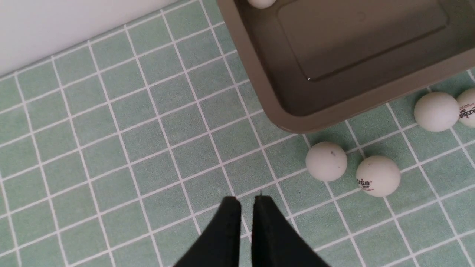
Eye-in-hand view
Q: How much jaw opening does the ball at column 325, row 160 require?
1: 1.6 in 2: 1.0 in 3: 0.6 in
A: 1
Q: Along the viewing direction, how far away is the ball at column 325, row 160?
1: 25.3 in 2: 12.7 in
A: 2
